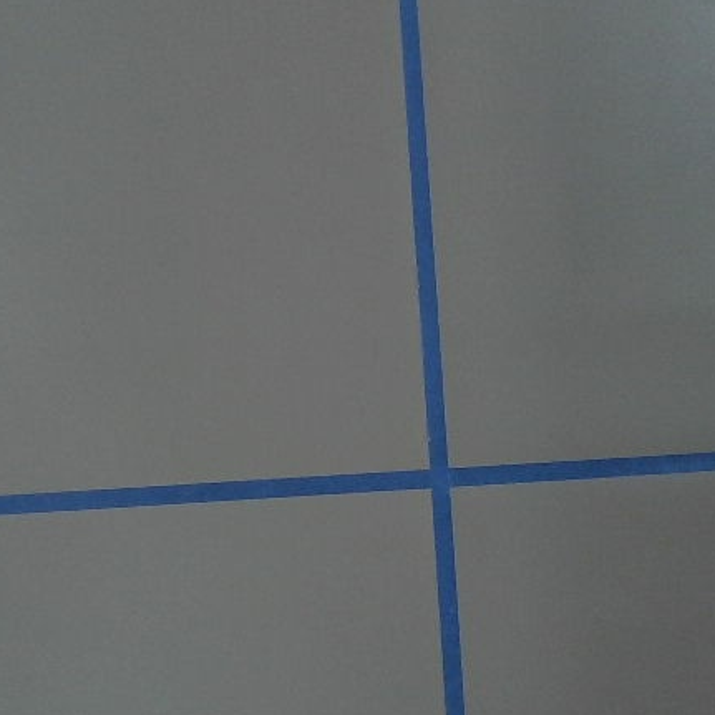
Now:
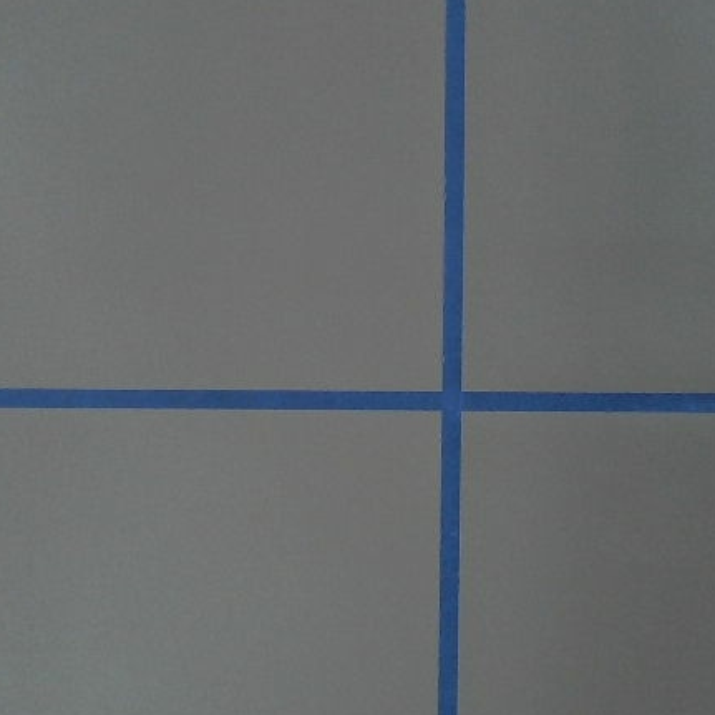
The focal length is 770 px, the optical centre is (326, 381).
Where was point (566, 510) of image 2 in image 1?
[559, 577]
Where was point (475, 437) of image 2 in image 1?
[465, 511]
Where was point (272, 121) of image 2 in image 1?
[251, 225]
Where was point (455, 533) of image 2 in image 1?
[453, 609]
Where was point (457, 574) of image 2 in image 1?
[458, 650]
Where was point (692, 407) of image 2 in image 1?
[668, 468]
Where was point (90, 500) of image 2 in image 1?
[89, 602]
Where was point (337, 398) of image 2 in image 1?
[329, 483]
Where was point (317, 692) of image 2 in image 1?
out of view
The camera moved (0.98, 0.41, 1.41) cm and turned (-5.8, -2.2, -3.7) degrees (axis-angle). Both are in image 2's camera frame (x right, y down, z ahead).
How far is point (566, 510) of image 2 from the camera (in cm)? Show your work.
In image 1: (559, 577)
Lens distortion: small
Without the rotation = (559, 577) rotated by (5.8, 2.2, 3.7) degrees = (576, 513)
Parallax in x = 576 - 566 = 10 px
Pixels from centre = 576 - 326 = 250 px
Depth = (focal length * move right - pixels from centre * move ahead) / parallax = (770 * 0.98 - 250 * 1.41) / 10 = (754.6 - 352.5) / 10 = 402.1 / 10 = 40.2 cm
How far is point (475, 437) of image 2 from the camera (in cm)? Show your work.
In image 1: (465, 511)
Lens distortion: small
Without the rotation = (465, 511) rotated by (5.8, 2.2, 3.7) degrees = (488, 442)
Parallax in x = 488 - 475 = 13 px
Pixels from centre = 488 - 326 = 162 px
Depth = (focal length * move right - pixels from centre * move ahead) / parallax = (770 * 0.98 - 162 * 1.41) / 13 = (754.6 - 228.42) / 13 = 526.18 / 13 = 40.5 cm
